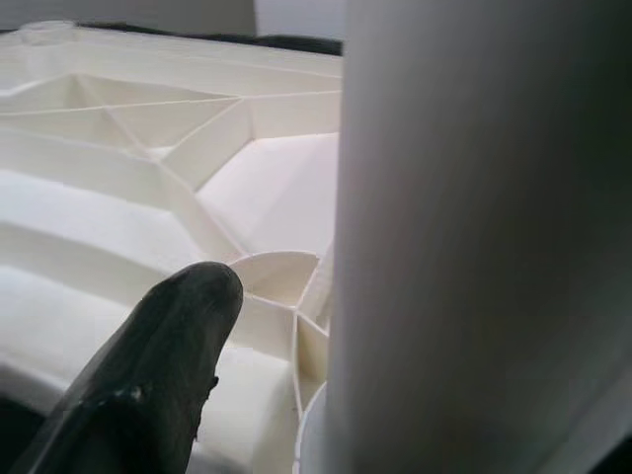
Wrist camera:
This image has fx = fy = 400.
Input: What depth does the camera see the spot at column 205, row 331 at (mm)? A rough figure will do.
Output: 74 mm
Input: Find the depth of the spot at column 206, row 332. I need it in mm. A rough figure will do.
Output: 75 mm
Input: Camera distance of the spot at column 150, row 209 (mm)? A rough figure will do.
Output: 215 mm
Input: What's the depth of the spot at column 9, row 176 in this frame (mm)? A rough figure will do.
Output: 237 mm
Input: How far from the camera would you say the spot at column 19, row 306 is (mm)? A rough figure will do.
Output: 158 mm
